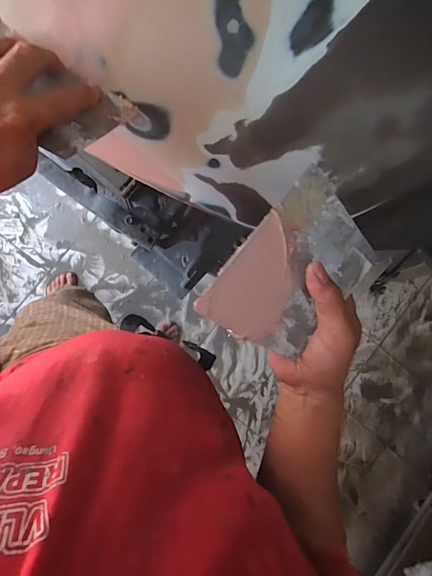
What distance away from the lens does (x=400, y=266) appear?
0.81 m

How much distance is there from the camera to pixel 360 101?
34.5cm

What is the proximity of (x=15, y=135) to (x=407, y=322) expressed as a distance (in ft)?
6.32

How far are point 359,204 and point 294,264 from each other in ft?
0.47

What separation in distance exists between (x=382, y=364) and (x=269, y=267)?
1.67m

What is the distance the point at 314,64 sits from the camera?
1.100 ft

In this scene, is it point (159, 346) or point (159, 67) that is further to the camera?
point (159, 346)

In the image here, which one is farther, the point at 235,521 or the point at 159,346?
the point at 159,346

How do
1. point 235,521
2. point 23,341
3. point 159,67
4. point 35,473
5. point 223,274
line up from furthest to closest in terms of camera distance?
1. point 23,341
2. point 159,67
3. point 223,274
4. point 235,521
5. point 35,473

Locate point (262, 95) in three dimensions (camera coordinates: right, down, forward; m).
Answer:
(0.043, -0.178, 0.343)

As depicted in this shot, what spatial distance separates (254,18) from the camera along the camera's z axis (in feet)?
1.07

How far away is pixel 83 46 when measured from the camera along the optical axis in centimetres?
33.7

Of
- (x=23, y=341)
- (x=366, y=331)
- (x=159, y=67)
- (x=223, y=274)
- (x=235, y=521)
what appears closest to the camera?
(x=235, y=521)

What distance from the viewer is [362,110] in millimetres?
348

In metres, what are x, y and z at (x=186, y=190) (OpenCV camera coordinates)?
(-0.032, -0.106, 0.403)

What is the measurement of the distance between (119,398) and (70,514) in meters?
0.12

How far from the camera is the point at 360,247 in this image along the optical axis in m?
0.31

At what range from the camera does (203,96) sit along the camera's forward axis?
0.35 m

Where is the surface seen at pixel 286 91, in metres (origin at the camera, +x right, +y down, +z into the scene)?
(0.065, -0.181, 0.342)

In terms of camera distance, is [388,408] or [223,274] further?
[388,408]

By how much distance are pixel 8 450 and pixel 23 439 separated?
0.040 feet

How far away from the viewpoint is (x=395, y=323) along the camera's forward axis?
70.97 inches

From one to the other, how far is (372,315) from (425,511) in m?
0.95
